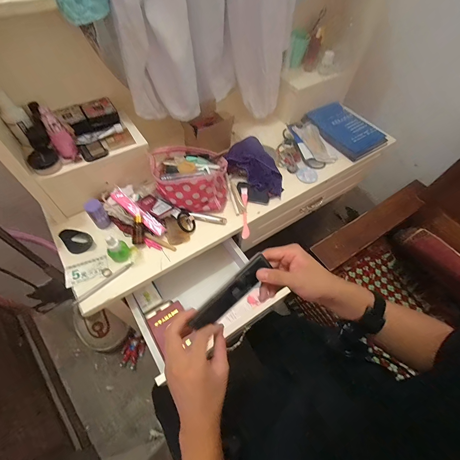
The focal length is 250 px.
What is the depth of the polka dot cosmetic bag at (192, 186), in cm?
65.4
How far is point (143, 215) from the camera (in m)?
0.599
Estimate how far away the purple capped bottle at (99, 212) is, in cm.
59.8
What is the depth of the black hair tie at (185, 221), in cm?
62.9
